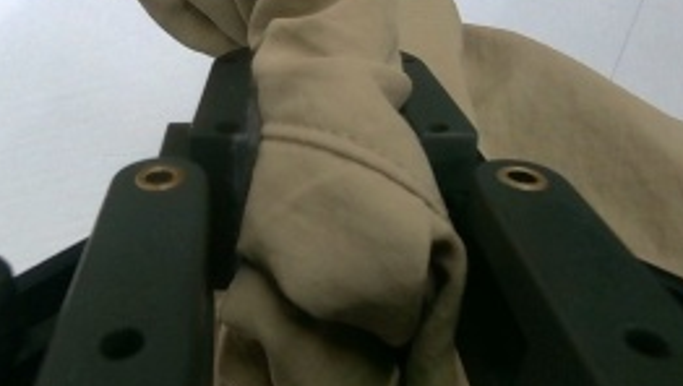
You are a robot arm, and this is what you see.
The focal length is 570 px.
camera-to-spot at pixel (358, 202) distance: 7.5 centimetres
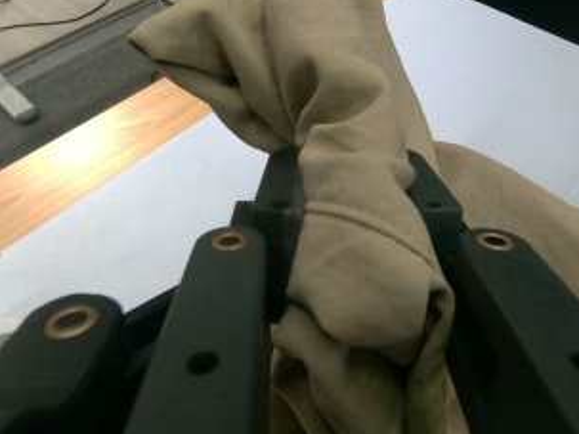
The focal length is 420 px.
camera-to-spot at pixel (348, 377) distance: 7.4 centimetres
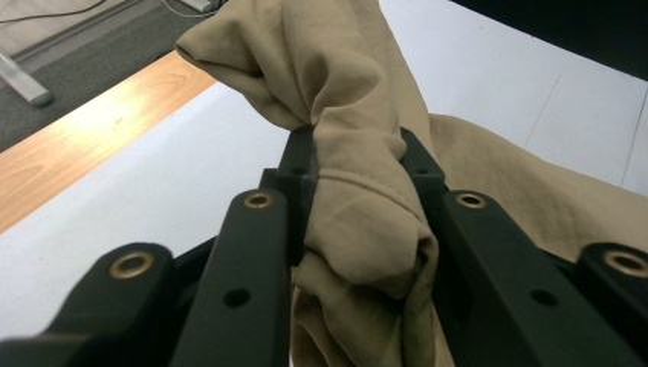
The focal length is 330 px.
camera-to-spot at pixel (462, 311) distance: 6.6 centimetres
